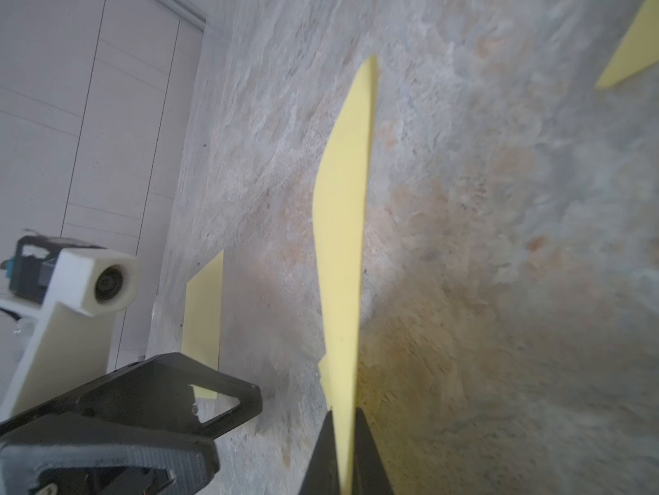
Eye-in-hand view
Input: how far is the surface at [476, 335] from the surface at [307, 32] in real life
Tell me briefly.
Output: ~0.263m
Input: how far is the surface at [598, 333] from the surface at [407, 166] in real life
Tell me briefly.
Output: ~0.095m
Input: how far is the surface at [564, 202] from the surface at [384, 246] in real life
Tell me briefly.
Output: ~0.073m
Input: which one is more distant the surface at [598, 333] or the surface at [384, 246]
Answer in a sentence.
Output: The surface at [384, 246] is the more distant one.
